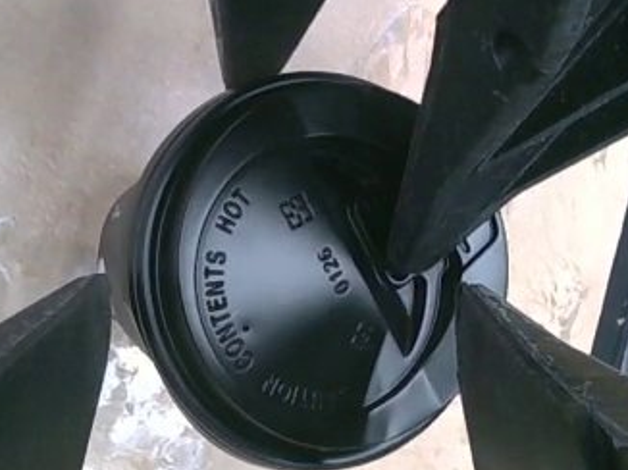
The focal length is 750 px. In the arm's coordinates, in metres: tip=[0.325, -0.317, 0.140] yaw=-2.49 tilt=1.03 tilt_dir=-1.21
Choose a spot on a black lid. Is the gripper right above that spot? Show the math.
Black lid: pixel (311, 359)
Where the gripper would land: (264, 294)
Offset right in the image ≈ 0.010 m
Offset up in the image ≈ -0.014 m
Image right, in the arm's axes = (cos(yaw), sin(yaw)) = (cos(-2.49), sin(-2.49)) = (-0.795, -0.606)
Image up, in the arm's axes = (-sin(yaw), cos(yaw)) = (0.606, -0.795)
Move = offset right · image right + offset up · image up = 0.010 · (-0.795, -0.606) + (-0.014) · (0.606, -0.795) = (-0.016, 0.005) m
Target = tip + move = (0.325, -0.317) + (-0.016, 0.005) = (0.309, -0.312) m
Length of the move = √((-0.016)² + 0.005²) = 0.017 m
Lined up (within 0.02 m)? 0.017 < 0.02, so yes
